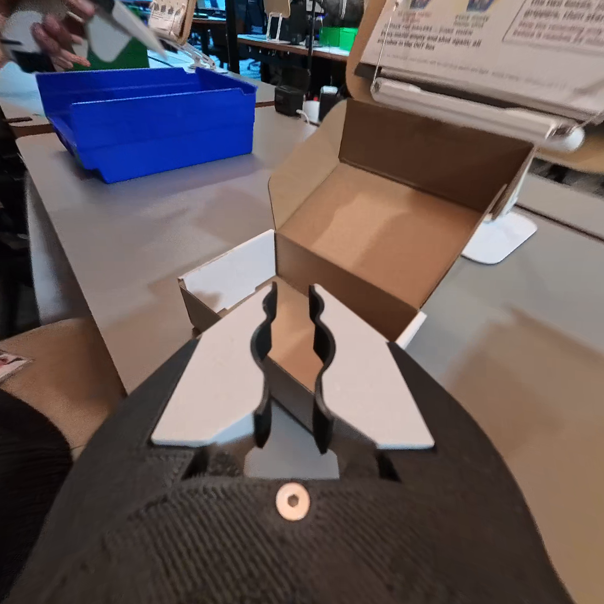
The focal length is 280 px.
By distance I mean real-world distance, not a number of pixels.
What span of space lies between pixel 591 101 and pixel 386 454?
0.331m

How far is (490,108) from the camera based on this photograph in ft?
0.859

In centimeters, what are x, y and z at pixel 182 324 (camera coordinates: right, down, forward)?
(-10.8, 2.0, 24.5)

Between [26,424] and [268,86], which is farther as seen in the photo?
[268,86]

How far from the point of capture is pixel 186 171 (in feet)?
1.529

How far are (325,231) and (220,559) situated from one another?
0.235 meters

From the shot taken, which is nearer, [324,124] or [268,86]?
[324,124]

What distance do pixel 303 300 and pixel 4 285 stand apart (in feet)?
4.346

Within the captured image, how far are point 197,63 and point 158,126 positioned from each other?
1079mm

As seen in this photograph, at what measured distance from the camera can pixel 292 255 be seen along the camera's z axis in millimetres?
258

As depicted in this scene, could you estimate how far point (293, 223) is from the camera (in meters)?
0.263

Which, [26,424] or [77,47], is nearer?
[26,424]

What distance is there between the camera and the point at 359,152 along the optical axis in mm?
266

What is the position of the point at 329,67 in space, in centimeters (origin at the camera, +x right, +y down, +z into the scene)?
(19.0, -169.2, 205.7)

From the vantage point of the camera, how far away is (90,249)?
30.7 centimetres

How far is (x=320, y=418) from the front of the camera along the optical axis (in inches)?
2.87

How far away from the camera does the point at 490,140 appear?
20.0 centimetres

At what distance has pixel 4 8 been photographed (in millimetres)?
279

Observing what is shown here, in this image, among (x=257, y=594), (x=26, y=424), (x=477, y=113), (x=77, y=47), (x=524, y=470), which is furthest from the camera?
(x=77, y=47)

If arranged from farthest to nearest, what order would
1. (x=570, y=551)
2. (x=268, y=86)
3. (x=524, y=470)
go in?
(x=268, y=86) > (x=524, y=470) > (x=570, y=551)

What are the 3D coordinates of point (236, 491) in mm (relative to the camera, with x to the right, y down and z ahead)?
(-12, 35, 50)

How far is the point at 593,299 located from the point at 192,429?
0.426m

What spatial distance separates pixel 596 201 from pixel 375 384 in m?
0.668
